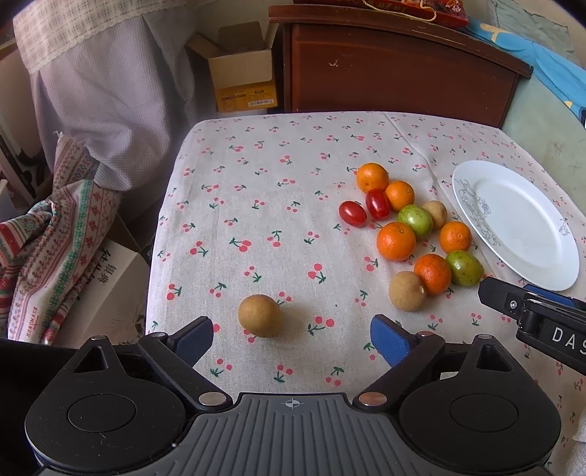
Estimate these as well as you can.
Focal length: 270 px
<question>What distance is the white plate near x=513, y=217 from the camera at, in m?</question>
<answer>0.246 meters.</answer>
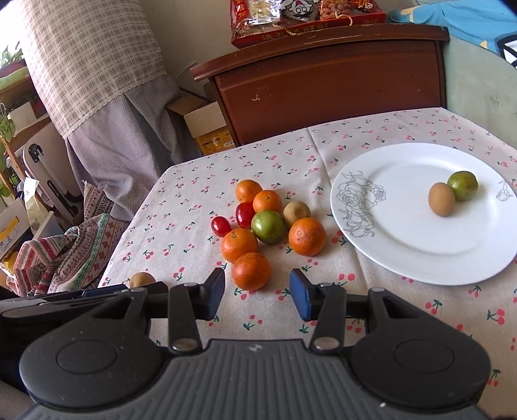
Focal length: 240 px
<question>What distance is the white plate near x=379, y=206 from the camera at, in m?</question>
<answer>0.203 meters.</answer>
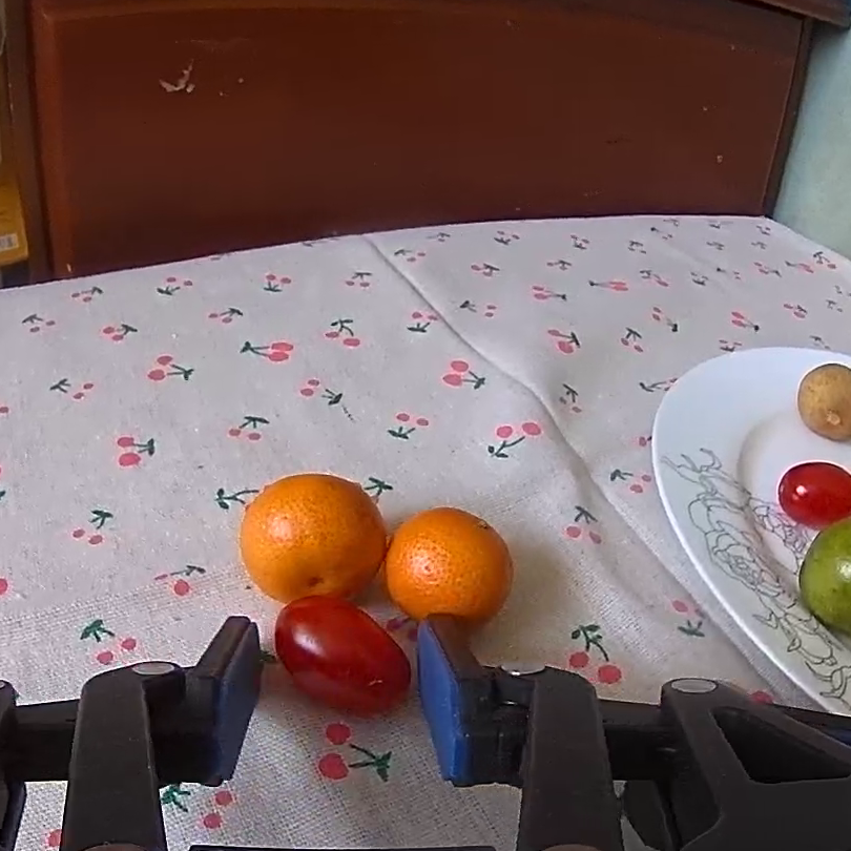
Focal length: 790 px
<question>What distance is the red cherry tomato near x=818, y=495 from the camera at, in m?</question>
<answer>0.200 meters.</answer>
